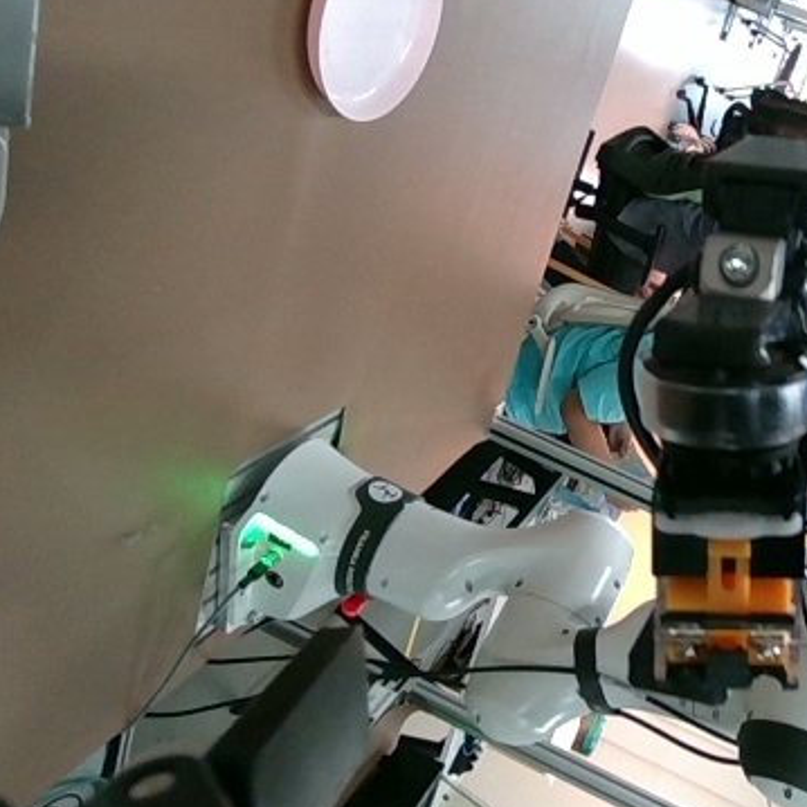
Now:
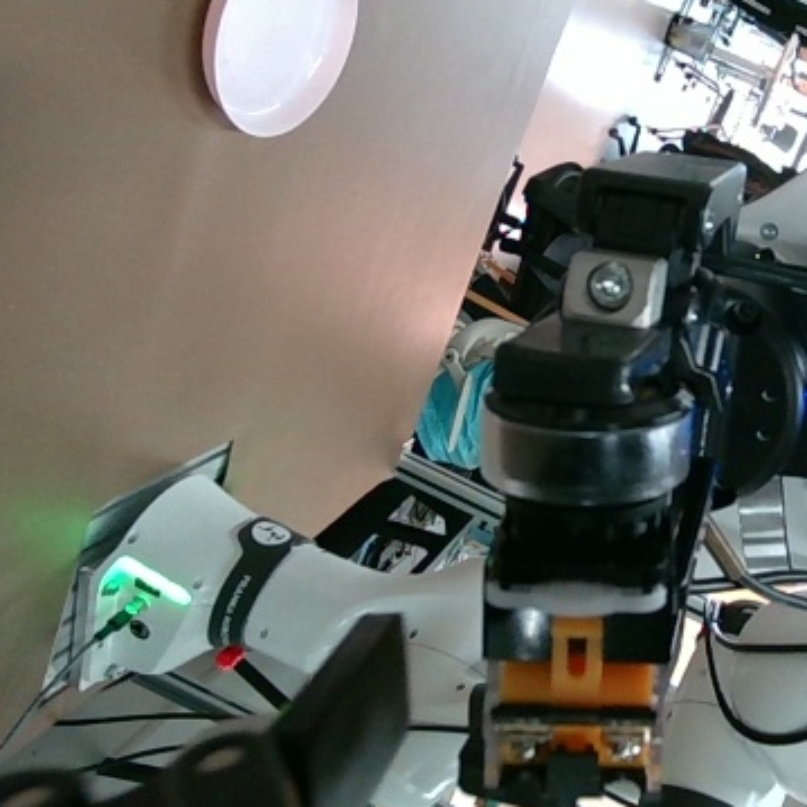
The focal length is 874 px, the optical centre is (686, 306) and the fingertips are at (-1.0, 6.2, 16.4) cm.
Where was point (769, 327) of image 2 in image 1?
out of view
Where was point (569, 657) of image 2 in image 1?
[722, 573]
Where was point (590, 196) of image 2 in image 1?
[714, 186]
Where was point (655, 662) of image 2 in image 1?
[792, 577]
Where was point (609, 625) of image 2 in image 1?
[755, 546]
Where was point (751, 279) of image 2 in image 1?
out of view
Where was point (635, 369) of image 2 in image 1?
[768, 336]
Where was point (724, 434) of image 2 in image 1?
out of view
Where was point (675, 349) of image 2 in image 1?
[793, 316]
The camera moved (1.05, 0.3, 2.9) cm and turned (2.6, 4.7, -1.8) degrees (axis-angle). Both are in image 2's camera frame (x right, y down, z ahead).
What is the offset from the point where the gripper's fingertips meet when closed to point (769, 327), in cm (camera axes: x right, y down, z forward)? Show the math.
Match in image 1: out of view, so can't triangulate
Estimated depth ~ 25.7 cm
Right of the camera = (x - centre x) * depth / focal length = (769 - 686) * 25.7 / 874 = 2.4 cm
Down from the camera = (y - centre y) * depth / focal length = (327 - 306) * 25.7 / 874 = 0.6 cm
Offset = (right, down, depth) - fingertips = (2.4, 0.6, 25.7) - (-1.0, 6.2, 16.4) = (3.4, -5.6, 9.3) cm
Between the fingers? no
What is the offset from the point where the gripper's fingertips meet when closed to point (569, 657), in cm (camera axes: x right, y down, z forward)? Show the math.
Match in image 1: (722, 573)
Lens distortion: small
Without the rotation = (722, 573) rotated by (-2.6, -4.7, 1.8) degrees = (641, 617)
Disparity in x = 641 - 569 = 72 px
Pixels from centre = 641 - 686 = -45 px
Depth = (focal length * move right - pixels from centre * move ahead) / disparity = (874 * 1.05 - (-45) * 2.9) / 72 = (917.7 - (-130.5)) / 72 = 1048.2 / 72 = 14.6 cm
Right of the camera = (x - centre x) * depth / focal length = (569 - 686) * 14.6 / 874 = -2.0 cm
Down from the camera = (y - centre y) * depth / focal length = (657 - 306) * 14.6 / 874 = 5.9 cm
Offset = (right, down, depth) - fingertips = (-2.0, 5.9, 14.6) - (-1.0, 6.2, 16.4) = (-1.0, -0.3, -1.8) cm
Between the fingers? yes
